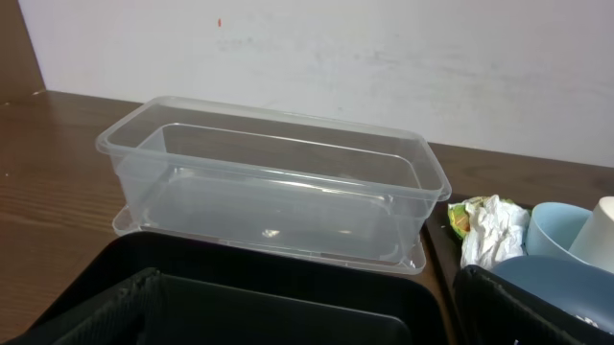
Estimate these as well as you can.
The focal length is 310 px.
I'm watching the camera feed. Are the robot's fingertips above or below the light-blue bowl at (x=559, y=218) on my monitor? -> below
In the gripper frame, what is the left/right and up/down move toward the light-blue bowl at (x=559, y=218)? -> 307 mm right, 145 mm down
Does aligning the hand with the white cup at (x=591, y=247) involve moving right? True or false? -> true
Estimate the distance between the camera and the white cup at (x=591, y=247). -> 301 mm
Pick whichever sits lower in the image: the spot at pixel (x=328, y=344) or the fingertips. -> the spot at pixel (x=328, y=344)
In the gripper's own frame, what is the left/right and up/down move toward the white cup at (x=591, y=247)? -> 275 mm right, 125 mm down
